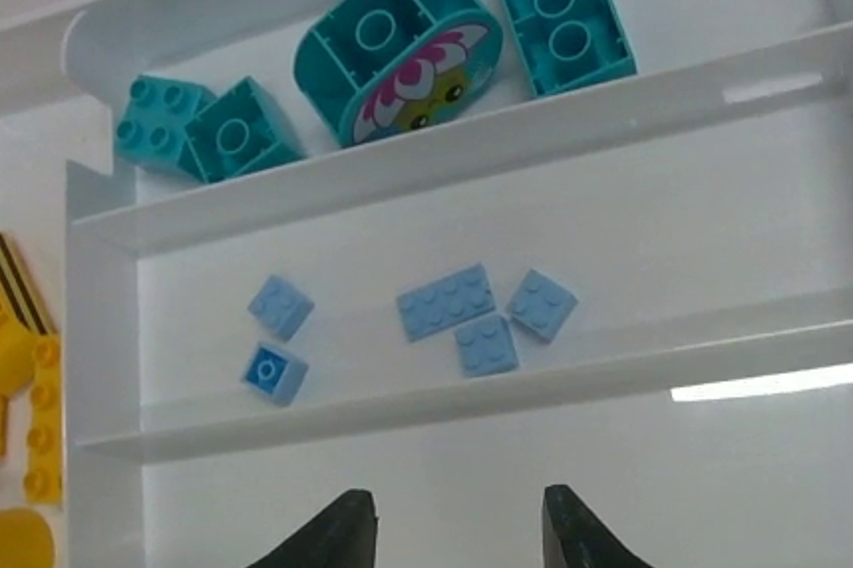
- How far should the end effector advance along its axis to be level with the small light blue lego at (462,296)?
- around 0.112 m
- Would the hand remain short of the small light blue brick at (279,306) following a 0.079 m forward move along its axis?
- yes
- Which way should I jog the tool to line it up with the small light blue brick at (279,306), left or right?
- left
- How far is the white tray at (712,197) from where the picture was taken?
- around 0.242 m
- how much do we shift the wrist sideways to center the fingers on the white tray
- 0.076 m to the right
